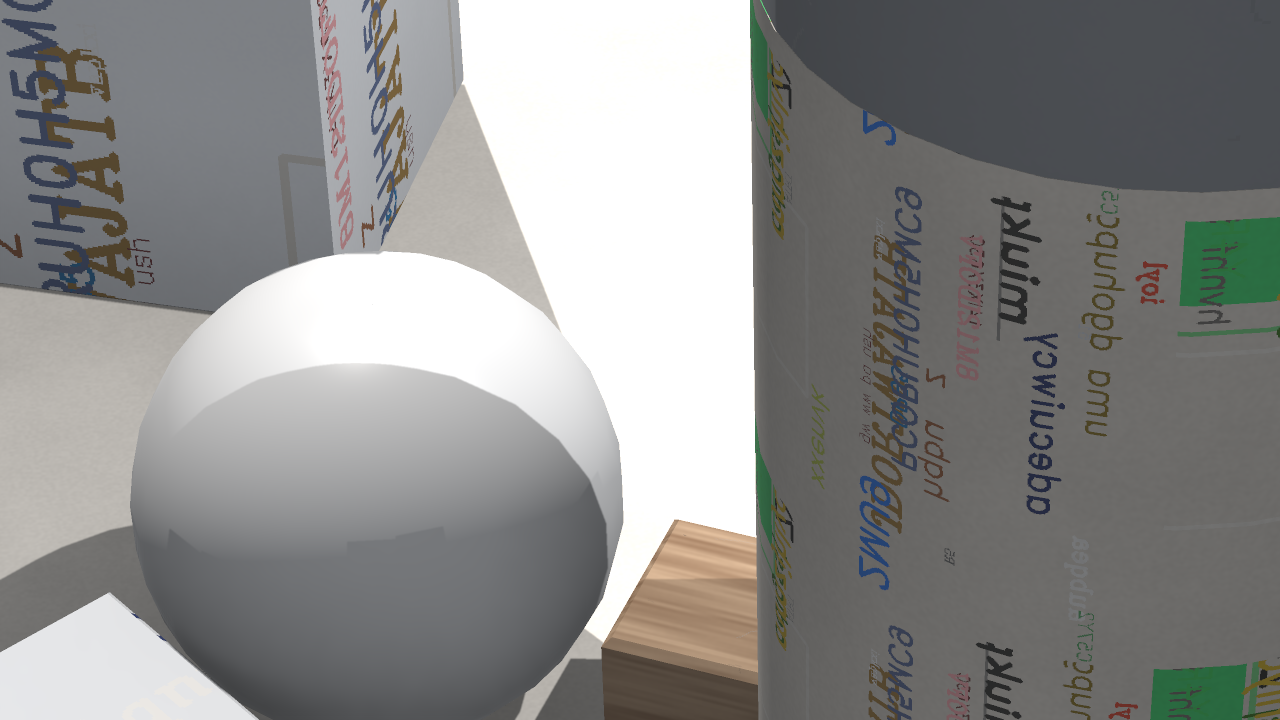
Query: If I'm looking through this camera, how far away is the ball seen at [377, 492]?
(A) 20.3 inches (B) 28.4 inches (C) 14.5 inches (D) 10.3 inches
Result: (A) 20.3 inches
Query: need distance the ball seen at [377, 492] to the point at [503, 423]
(A) 1.6 inches (B) 3.6 inches (C) 0.8 inches (D) 7.7 inches
Result: (C) 0.8 inches
Query: Would the point at [400, 38] be more than 40 inches from the camera in this shot?
(A) No (B) Yes
Result: (A) No
Query: I need the depth offset of the point at [503, 423] relative to the point at [912, 94], please.
(A) 4.9 inches (B) 3.0 inches (C) 8.0 inches
Result: (A) 4.9 inches
